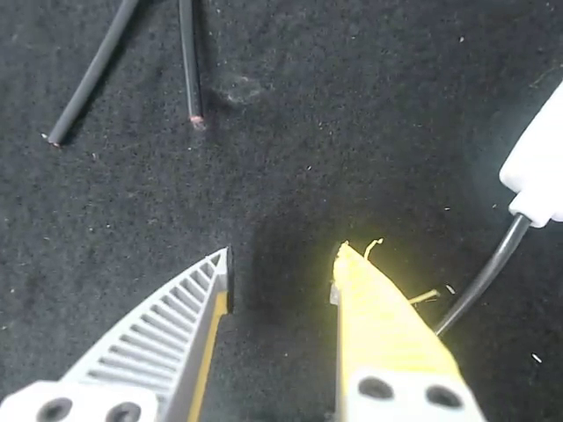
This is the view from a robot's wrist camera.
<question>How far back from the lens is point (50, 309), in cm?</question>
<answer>13.9 cm</answer>
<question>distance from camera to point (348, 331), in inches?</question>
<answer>3.5 in</answer>
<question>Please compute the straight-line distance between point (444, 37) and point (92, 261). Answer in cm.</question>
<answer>14.3 cm</answer>
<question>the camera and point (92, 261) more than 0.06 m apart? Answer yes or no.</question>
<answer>yes</answer>
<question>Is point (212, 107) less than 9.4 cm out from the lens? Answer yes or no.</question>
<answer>no</answer>
